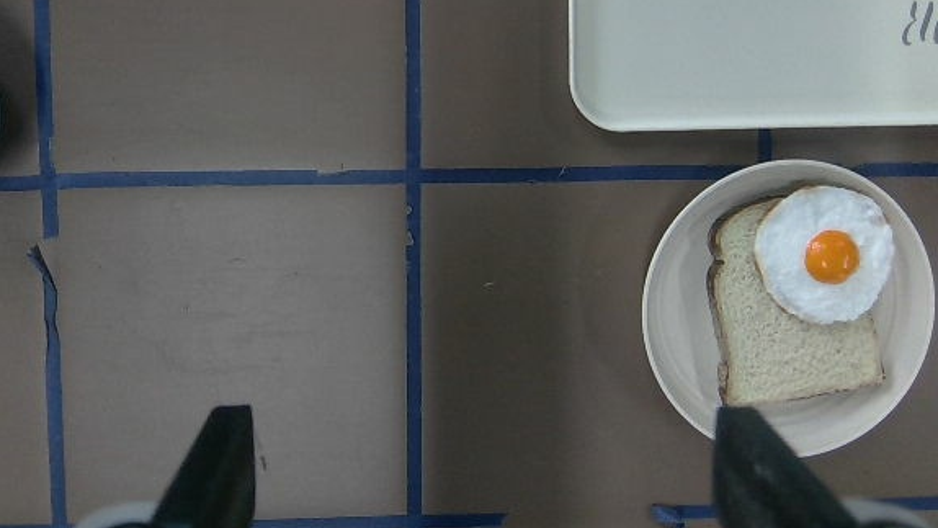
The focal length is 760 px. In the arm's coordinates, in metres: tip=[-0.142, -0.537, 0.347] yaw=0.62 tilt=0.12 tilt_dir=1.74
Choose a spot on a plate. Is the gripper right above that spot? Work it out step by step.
Plate: at (816, 427)
Where the gripper would land: (416, 235)
Offset right in the image ≈ 0.265 m
Offset up in the image ≈ -0.134 m
Image right, in the arm's axes = (cos(yaw), sin(yaw)) = (cos(0.62), sin(0.62)) = (0.814, 0.581)
Image up, in the arm's axes = (-sin(yaw), cos(yaw)) = (-0.581, 0.814)
Move = offset right × image right + offset up × image up = 0.265 × (0.814, 0.581) + (-0.134) × (-0.581, 0.814) = (0.294, 0.045) m
Goal = tip + move = (-0.142, -0.537) + (0.294, 0.045) = (0.152, -0.492) m
Distance to move = √(0.294² + 0.045²) = 0.297 m
Lined up (within 0.02 m)? 0.297 ≥ 0.02, so no
